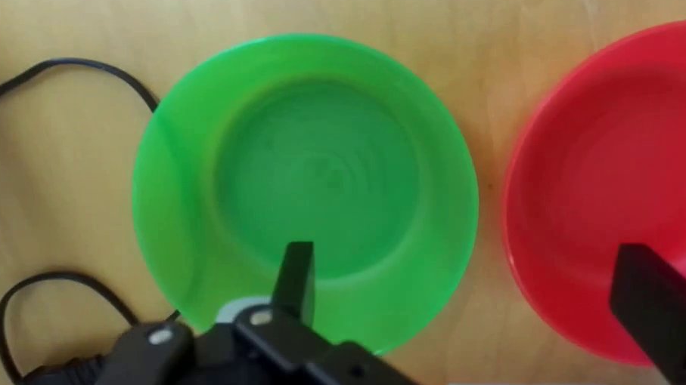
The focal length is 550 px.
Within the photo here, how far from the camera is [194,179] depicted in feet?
0.746

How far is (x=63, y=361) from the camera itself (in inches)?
10.40

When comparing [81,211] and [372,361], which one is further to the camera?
[81,211]

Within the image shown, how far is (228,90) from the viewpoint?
0.687 ft

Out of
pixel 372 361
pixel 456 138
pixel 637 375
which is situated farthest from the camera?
pixel 637 375

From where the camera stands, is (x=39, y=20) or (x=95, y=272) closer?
(x=39, y=20)

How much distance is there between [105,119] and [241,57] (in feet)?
0.273

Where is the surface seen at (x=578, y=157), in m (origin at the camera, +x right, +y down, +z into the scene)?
(0.095, -0.014, 0.224)

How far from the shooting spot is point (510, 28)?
21.5 centimetres

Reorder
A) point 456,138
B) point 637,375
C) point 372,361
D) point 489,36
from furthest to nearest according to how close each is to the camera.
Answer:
point 637,375
point 489,36
point 456,138
point 372,361

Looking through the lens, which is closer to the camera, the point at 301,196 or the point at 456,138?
the point at 456,138

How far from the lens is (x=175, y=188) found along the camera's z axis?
216 millimetres

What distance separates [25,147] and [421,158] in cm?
16.9

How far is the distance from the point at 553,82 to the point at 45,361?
260mm

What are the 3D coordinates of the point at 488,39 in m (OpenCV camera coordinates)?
(0.057, -0.060, 0.216)

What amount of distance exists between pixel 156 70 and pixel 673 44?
0.631 feet

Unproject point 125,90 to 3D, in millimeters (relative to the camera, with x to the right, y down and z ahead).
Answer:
(-90, -42, 232)

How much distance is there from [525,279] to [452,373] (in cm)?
7.8

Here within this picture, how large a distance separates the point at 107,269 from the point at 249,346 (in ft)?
0.553

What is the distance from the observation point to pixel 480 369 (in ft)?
0.819

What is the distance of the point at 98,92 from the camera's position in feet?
0.766

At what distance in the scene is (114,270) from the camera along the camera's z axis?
251 millimetres

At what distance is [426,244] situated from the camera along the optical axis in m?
0.221
